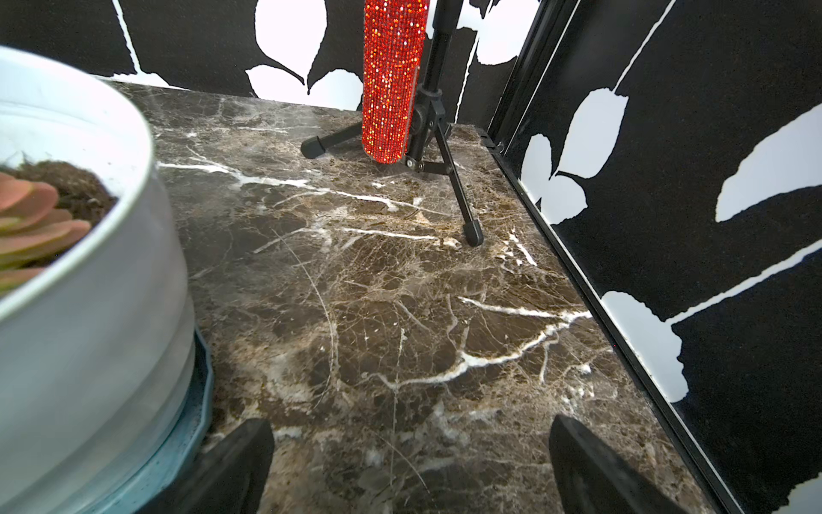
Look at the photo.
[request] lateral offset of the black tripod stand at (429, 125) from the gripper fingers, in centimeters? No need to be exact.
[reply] 2 cm right
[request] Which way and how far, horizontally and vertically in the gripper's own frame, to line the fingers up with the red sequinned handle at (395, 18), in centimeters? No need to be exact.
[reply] 1 cm left, 13 cm up
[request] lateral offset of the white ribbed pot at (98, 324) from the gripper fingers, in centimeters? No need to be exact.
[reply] 7 cm left
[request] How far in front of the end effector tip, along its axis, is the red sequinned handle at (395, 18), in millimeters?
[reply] approximately 142 mm
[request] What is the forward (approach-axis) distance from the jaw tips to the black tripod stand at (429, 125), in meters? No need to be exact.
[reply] approximately 0.22 m
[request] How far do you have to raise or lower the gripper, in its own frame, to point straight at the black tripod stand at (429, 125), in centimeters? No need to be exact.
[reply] 8 cm up
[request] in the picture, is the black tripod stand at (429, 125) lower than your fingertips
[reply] no
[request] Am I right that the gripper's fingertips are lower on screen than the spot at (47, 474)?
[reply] no
